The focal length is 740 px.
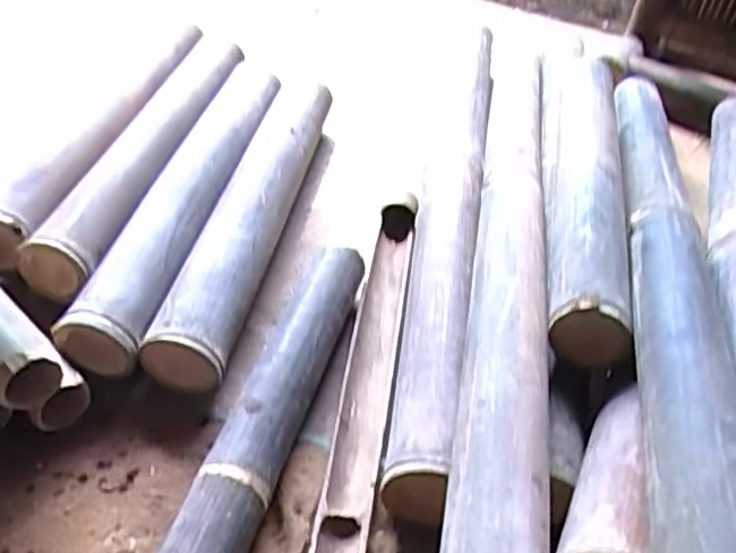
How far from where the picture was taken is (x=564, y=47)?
3.948ft

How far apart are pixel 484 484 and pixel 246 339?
35.8cm

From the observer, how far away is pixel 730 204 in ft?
2.818

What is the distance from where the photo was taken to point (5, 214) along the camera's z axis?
29.86 inches

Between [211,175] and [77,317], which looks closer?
[77,317]

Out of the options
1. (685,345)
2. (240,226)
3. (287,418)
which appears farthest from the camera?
(240,226)

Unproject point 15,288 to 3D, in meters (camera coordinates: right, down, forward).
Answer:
(-0.367, 0.012, 0.769)

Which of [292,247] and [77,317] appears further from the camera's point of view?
[292,247]

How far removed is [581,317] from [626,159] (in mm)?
348

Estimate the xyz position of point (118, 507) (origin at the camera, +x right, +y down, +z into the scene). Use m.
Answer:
(-0.209, 0.193, 0.621)

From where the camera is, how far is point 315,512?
62.1cm

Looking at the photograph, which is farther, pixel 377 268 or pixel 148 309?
pixel 377 268

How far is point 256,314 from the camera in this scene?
2.660 ft

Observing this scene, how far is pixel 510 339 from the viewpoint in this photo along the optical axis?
628 millimetres

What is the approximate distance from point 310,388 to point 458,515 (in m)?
0.238

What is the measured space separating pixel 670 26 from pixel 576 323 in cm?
90.7

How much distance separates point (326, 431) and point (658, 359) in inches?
12.03

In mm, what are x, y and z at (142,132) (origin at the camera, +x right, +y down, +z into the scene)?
(-276, -177, 905)

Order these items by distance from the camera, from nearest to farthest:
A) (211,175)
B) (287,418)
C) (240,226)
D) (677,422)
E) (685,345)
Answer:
(677,422), (685,345), (287,418), (240,226), (211,175)

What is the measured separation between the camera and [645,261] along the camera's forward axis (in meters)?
0.700

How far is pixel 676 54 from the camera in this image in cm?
135.4

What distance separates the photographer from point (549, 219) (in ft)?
2.745

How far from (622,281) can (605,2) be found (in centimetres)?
183.5
